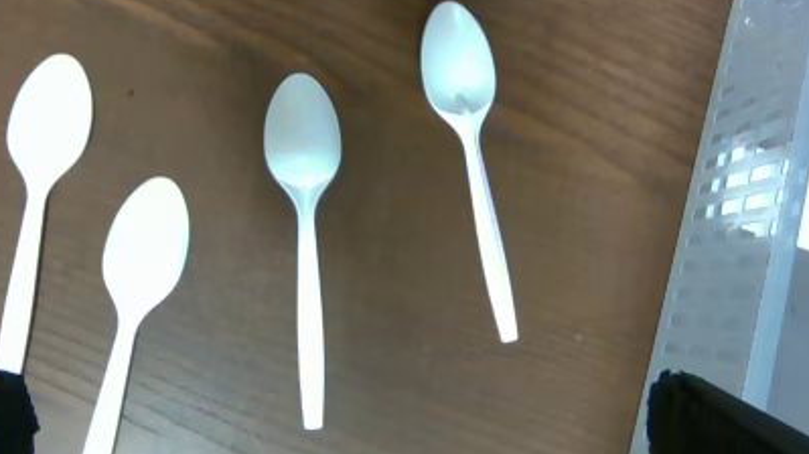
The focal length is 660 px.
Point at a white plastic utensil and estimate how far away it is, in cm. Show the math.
Pixel: (303, 134)
Endpoints: (302, 73), (302, 400)
Span in the image = 400 − 73 = 327 px
Real span ≈ 15.6 cm
Distance = focal length × real span ÷ span in the image = 660 × 15.6 ÷ 327 = 31.5 cm
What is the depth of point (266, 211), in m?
0.317
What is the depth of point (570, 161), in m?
0.337
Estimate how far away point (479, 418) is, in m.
0.311
